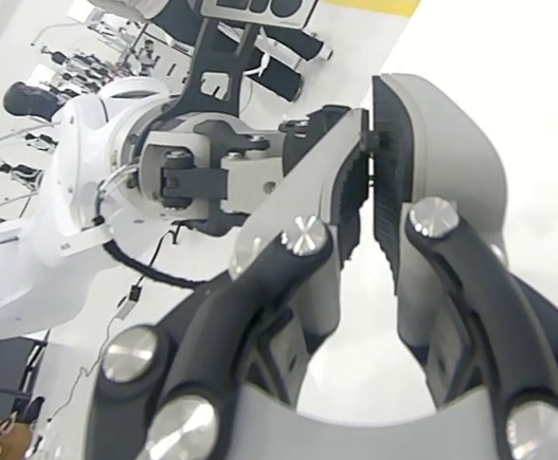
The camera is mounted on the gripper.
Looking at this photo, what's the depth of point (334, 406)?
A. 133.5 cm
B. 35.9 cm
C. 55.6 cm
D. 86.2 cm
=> C
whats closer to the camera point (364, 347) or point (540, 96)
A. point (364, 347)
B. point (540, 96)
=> B
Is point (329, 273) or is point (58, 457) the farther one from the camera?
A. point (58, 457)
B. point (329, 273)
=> A
